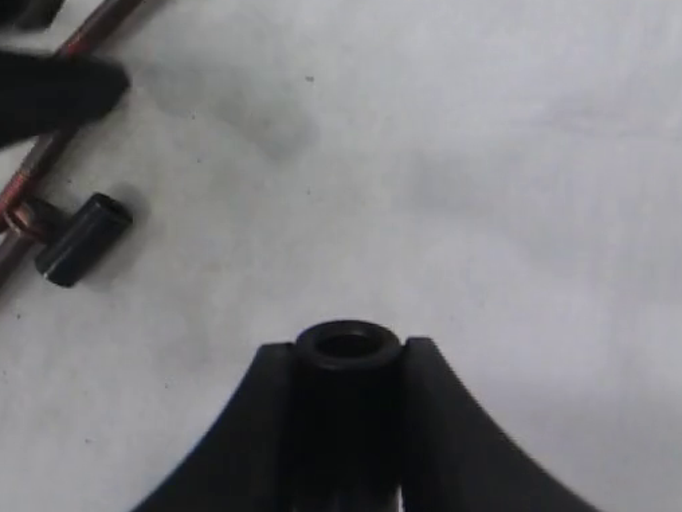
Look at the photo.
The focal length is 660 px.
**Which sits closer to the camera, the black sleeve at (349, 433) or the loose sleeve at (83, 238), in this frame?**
The closer one is the black sleeve.

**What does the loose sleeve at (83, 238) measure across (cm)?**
1.7 cm wide.

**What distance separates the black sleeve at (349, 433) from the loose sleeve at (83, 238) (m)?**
Best guess: 0.168 m.

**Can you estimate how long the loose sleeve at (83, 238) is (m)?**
About 0.038 m.

